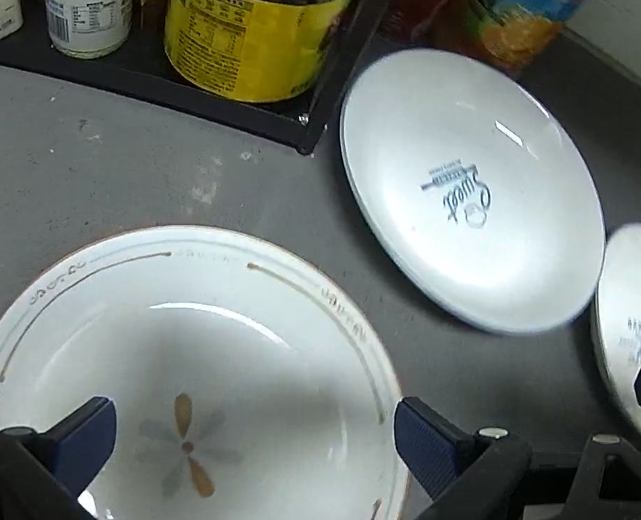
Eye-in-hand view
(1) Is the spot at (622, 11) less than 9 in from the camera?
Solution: nope
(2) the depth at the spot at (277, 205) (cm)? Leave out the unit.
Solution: 29.3
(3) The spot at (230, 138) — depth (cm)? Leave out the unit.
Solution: 30.0
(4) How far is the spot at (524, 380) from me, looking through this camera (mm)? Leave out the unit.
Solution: 302
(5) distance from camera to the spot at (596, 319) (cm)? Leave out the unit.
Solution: 31.5
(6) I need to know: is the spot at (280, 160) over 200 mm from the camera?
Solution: yep
